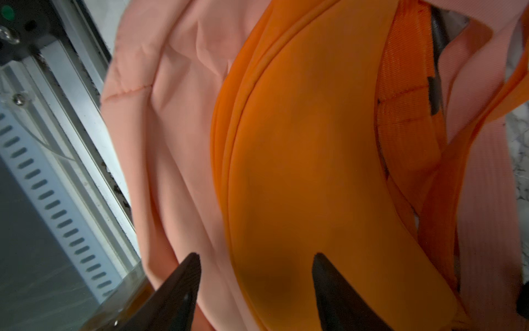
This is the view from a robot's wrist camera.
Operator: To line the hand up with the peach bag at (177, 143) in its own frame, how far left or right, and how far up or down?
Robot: 44 mm left, 51 mm up
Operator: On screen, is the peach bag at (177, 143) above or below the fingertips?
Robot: Above
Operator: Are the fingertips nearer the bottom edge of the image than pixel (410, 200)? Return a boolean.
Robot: True
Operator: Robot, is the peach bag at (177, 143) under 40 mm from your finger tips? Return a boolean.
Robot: False
